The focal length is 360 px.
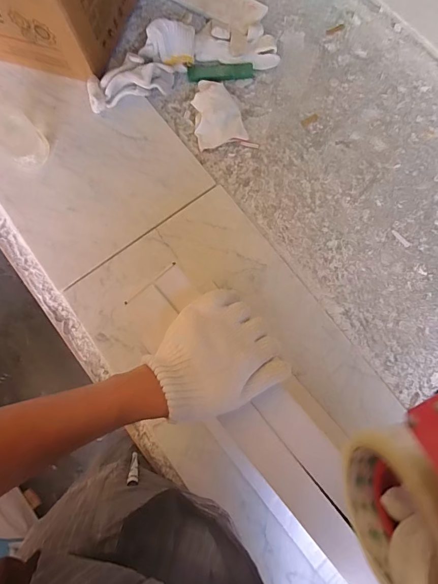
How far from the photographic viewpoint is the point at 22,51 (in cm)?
60.7

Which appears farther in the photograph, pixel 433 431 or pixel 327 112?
pixel 327 112

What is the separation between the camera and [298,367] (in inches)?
20.13

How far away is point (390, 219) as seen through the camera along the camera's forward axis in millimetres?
568

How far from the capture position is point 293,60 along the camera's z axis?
0.64 metres

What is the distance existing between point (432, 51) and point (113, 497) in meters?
0.87

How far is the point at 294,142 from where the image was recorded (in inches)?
23.86

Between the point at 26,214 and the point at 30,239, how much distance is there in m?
0.05

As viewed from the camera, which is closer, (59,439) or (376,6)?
(59,439)

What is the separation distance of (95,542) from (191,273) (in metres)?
0.34

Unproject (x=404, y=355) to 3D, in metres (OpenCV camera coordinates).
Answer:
(0.270, 0.092, 0.518)

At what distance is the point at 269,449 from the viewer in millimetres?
336

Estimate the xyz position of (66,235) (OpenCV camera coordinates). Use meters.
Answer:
(-0.247, -0.091, 0.578)

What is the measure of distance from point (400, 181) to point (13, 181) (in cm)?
64.4

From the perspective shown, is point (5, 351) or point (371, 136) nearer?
point (371, 136)

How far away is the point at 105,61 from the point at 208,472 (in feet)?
2.28

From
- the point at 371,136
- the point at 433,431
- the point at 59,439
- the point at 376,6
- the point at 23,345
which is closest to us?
the point at 433,431

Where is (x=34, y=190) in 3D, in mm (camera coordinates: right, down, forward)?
(-309, -170, 595)

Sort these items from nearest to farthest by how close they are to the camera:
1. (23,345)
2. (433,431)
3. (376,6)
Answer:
(433,431), (376,6), (23,345)

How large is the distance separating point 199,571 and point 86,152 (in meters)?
0.61

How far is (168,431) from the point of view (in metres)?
0.50

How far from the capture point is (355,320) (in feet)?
1.75

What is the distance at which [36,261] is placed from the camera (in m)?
0.57
